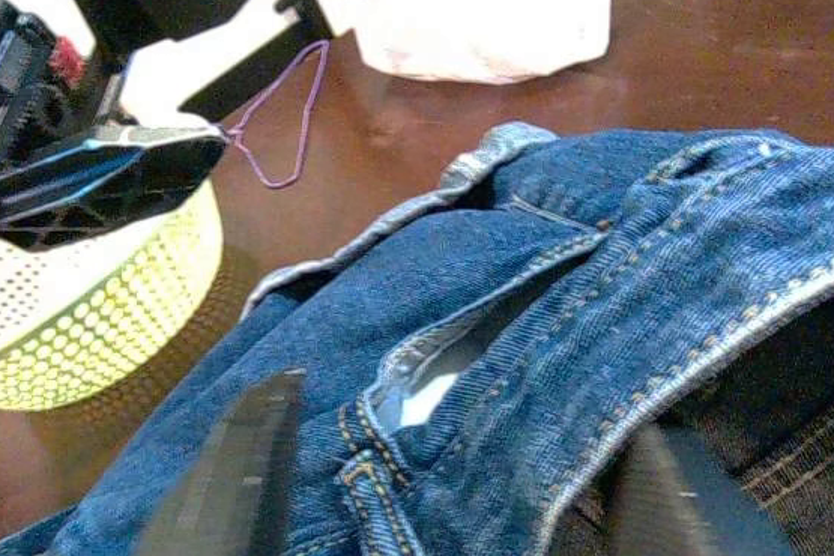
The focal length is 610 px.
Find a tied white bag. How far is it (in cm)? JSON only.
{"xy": [493, 20], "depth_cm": 46.0}
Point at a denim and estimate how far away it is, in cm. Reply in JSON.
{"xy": [610, 265], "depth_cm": 10.6}
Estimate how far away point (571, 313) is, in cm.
10.4
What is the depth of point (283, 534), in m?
0.08
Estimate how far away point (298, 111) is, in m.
0.67
